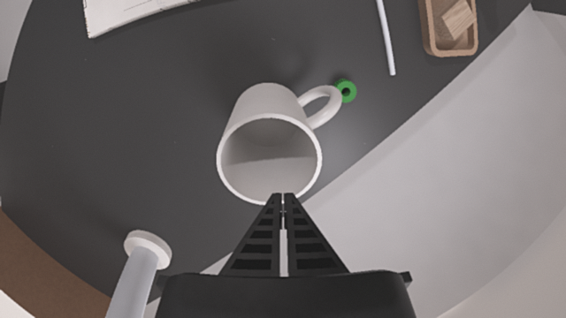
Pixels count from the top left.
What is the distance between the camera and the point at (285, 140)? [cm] 27.8
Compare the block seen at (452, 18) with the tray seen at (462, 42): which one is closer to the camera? block
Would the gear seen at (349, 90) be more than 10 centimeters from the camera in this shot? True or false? True.
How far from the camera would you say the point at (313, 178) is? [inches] 7.3
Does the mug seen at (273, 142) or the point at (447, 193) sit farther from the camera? point at (447, 193)
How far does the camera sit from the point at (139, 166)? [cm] 28.7
